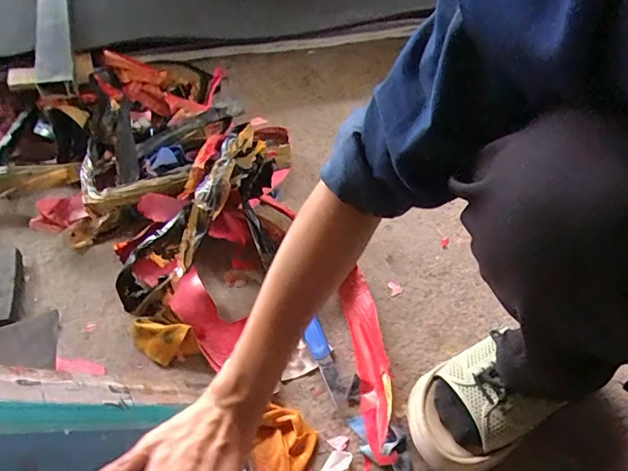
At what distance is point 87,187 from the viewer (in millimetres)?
607

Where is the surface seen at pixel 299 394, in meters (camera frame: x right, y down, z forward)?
(-0.015, 0.172, 0.483)

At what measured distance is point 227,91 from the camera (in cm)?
91.6

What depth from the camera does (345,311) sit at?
55.5cm

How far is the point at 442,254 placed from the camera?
0.642 meters

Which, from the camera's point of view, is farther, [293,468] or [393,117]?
[293,468]

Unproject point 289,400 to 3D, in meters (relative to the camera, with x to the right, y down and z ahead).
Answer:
(-0.026, 0.178, 0.478)

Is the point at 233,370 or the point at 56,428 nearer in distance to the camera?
the point at 56,428

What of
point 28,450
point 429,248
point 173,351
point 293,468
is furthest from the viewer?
point 429,248

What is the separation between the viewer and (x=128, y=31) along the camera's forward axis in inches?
32.64

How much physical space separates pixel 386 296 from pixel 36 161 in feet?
2.104

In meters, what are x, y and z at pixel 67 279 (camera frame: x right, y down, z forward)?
(-0.322, 0.057, 0.582)

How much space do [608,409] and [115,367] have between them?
55.7 cm

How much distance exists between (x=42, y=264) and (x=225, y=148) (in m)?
0.288

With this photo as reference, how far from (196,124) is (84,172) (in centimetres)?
18.1

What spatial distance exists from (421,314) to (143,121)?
0.586m

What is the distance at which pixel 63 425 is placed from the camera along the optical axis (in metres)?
0.310

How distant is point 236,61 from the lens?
3.297ft

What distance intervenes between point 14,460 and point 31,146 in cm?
62.6

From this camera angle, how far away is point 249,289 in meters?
0.579

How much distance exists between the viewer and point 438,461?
0.417 m

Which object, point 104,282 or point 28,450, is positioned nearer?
point 28,450

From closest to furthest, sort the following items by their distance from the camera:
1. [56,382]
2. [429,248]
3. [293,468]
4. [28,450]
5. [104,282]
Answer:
[28,450], [56,382], [293,468], [104,282], [429,248]
